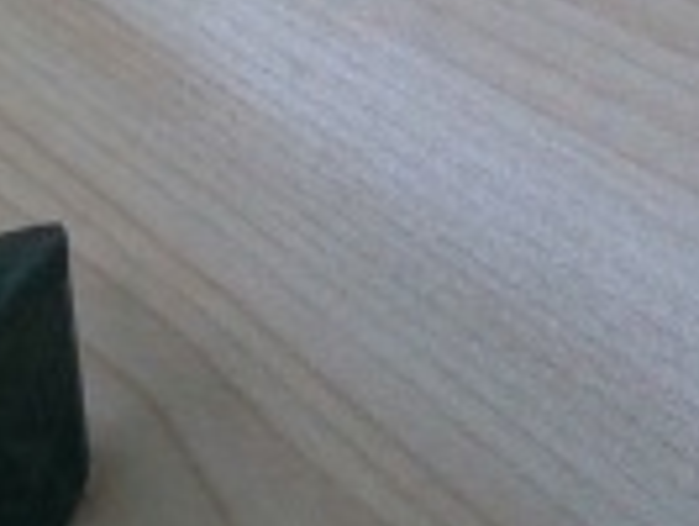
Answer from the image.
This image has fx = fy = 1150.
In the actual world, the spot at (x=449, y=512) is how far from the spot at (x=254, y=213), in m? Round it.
About 0.04 metres.
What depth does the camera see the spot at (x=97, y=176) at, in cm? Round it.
Around 12 centimetres.
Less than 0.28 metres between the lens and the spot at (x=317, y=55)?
yes
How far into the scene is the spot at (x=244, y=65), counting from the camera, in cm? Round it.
Estimated at 12 centimetres.
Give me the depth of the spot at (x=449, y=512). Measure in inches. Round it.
About 4 inches from the camera.
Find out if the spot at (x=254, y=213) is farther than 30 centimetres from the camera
no
